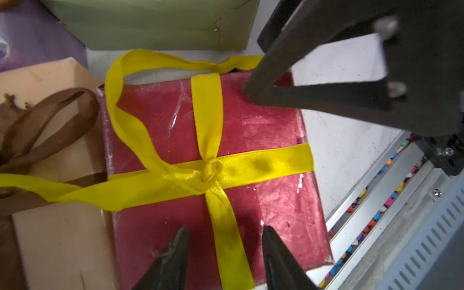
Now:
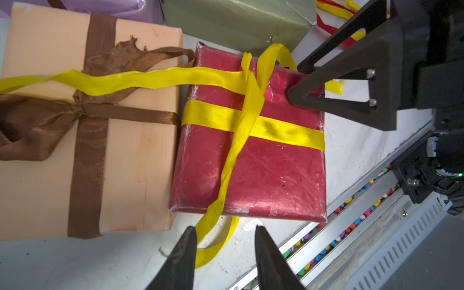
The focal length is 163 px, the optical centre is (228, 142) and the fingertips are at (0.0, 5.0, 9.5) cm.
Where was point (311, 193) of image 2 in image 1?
[306, 236]
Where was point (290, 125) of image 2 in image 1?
[257, 153]
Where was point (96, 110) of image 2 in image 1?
out of view
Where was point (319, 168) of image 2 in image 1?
[311, 197]
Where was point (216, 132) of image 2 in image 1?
[155, 207]
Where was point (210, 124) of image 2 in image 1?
[142, 200]
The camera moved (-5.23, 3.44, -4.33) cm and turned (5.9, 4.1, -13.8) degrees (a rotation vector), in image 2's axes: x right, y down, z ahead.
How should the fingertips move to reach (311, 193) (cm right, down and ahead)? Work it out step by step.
Same point in image 1: (306, 236)
Lens distortion: small
Without the rotation = (306, 236) rotated by (-5.9, -4.1, 13.8) degrees = (270, 272)
Disparity in y = 272 - 193 = 79 px
Pixels from centre = 272 - 142 = 130 px
Depth = (focal length * move down - pixels from centre * move ahead) / disparity = (163 * 3.44 - 130 * (-4.33)) / 79 = (560.72 - (-562.9)) / 79 = 1123.62 / 79 = 14.2 cm
Right of the camera: about 7.3 cm
Down from the camera: about 4.2 cm
From the fingertips = (right, down, depth) - fingertips = (7.3, 4.2, 14.2) - (0.0, 5.0, 9.5) = (7.3, -0.8, 4.7) cm
Would the fingertips close on that exact spot? no
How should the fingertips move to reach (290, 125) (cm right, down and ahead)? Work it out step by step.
Same point in image 1: (257, 153)
Lens distortion: small
Without the rotation = (257, 153) rotated by (-5.9, -4.1, 13.8) degrees = (240, 175)
Disparity in x = 240 - 290 = -50 px
Pixels from centre = 240 - 228 = 12 px
Depth = (focal length * move right - pixels from centre * move ahead) / disparity = (163 * (-5.23) - 12 * (-4.33)) / (-50) = (-852.49 - (-51.96)) / (-50) = -800.53 / (-50) = 16.0 cm
Right of the camera = (x - centre x) * depth / focal length = (290 - 228) * 16.0 / 163 = 6.1 cm
Down from the camera = (y - centre y) * depth / focal length = (125 - 142) * 16.0 / 163 = -1.7 cm
From the fingertips = (right, down, depth) - fingertips = (6.1, -1.7, 16.0) - (0.0, 5.0, 9.5) = (6.1, -6.7, 6.5) cm
Would the fingertips close on that exact spot? no
